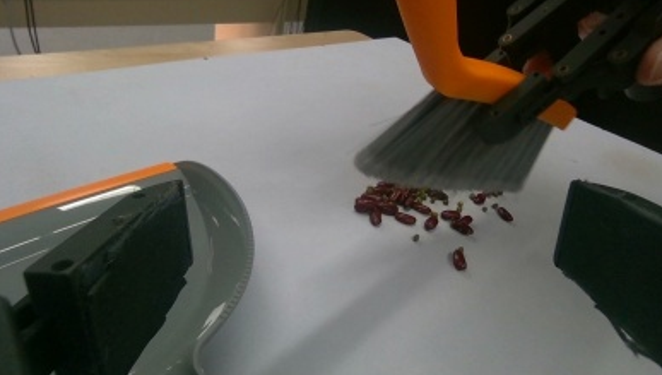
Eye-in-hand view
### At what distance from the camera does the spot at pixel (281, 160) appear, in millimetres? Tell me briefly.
302 millimetres or so.

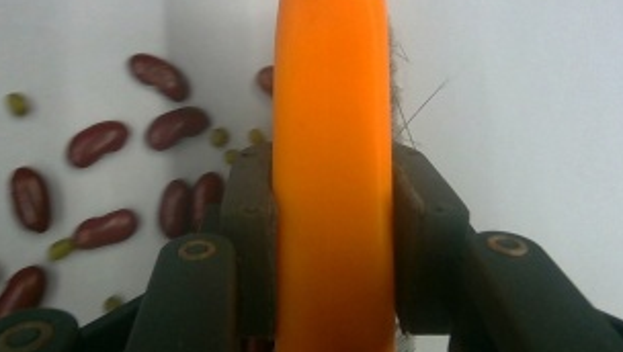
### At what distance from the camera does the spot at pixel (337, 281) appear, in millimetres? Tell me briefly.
69 millimetres or so.

